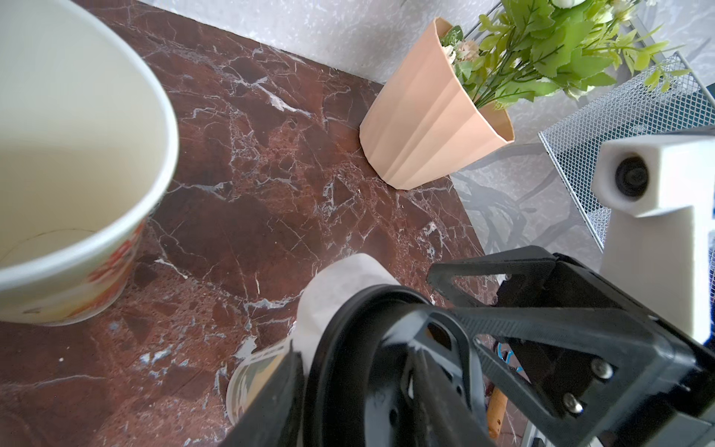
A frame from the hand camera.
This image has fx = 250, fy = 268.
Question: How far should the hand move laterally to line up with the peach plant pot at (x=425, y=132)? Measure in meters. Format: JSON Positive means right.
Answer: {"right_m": 0.096}

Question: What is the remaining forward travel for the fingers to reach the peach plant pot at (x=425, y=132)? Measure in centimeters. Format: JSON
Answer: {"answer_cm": 29.6}

